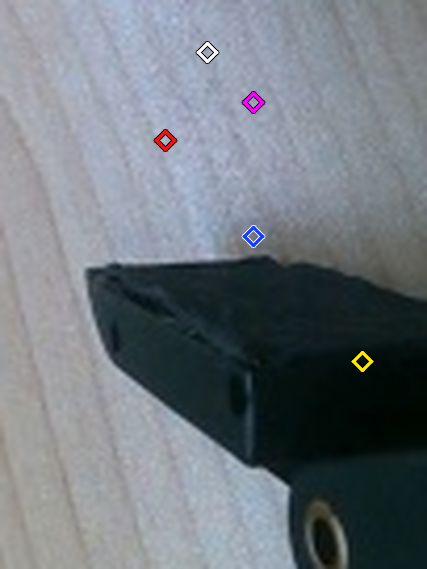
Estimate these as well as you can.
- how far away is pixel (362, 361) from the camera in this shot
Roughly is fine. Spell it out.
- Seven centimetres
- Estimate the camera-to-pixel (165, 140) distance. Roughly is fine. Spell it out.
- Twelve centimetres
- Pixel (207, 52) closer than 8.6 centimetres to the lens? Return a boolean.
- False
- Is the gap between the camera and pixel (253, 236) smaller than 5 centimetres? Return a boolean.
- False
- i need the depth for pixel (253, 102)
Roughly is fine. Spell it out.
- Eleven centimetres
